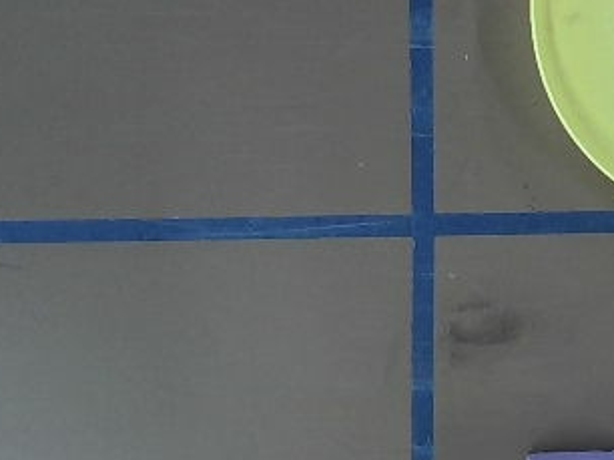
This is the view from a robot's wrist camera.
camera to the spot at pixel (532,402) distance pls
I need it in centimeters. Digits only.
41.6
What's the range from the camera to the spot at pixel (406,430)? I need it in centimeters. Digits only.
41.9
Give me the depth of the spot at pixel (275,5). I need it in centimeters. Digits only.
40.7
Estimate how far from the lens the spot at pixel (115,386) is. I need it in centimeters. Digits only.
42.1
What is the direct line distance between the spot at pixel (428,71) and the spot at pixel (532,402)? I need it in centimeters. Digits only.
15.6
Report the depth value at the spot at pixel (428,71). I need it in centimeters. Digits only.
40.7
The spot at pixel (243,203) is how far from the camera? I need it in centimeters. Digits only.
41.3
